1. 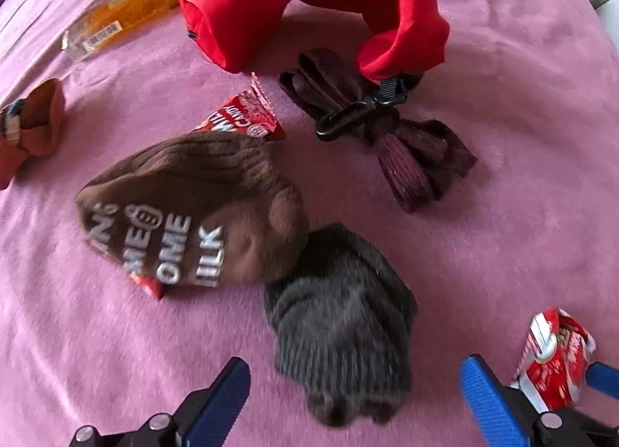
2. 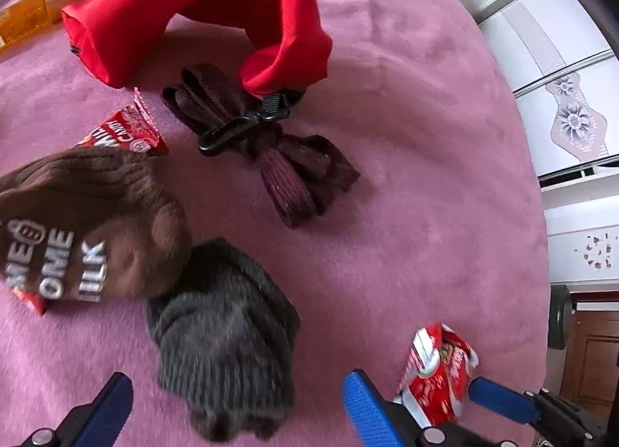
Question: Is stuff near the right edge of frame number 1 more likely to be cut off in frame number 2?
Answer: No.

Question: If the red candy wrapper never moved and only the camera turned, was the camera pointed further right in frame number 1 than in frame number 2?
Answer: No.

